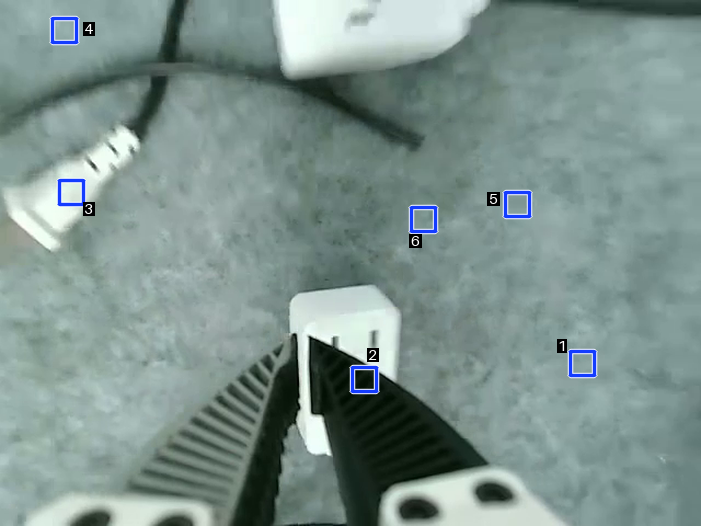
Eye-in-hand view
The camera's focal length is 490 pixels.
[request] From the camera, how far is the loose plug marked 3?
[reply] The loose plug marked 3 sits about 14.9 cm away.
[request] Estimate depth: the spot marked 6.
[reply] I'd estimate 15.3 cm.
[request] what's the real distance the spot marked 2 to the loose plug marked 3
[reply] roughly 10.8 cm
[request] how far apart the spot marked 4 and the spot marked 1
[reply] About 19.0 cm apart.
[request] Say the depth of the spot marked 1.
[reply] The depth is 17.0 cm.
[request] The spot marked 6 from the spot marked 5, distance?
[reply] Close to 2.9 cm.
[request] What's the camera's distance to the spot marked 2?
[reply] I'd estimate 10.3 cm.
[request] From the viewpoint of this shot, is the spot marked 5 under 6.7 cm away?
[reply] No
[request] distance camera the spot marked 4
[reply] It's about 13.6 cm away.
